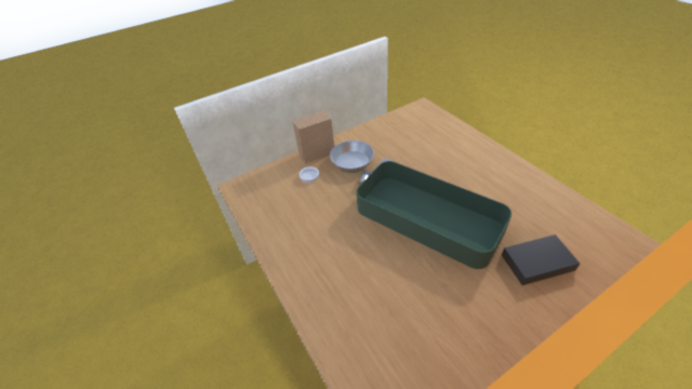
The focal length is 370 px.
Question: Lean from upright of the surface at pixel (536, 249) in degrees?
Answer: 90

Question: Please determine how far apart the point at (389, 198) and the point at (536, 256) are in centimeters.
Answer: 39.3

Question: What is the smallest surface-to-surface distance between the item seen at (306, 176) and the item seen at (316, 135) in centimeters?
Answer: 3.6

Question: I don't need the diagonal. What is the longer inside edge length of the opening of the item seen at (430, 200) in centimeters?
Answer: 36.5

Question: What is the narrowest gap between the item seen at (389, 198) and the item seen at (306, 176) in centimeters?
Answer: 16.3

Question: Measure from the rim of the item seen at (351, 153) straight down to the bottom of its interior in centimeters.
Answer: 3.1

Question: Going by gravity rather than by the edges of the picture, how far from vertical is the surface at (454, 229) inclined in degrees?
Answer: 90

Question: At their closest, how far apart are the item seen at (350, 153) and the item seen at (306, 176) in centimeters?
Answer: 5.0

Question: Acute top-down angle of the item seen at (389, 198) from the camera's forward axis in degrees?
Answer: 50

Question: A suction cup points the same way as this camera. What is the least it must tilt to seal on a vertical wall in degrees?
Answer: 45

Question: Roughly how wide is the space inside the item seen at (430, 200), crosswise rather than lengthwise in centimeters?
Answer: 16.6

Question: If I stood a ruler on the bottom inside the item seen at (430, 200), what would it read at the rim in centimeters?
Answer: 6.4

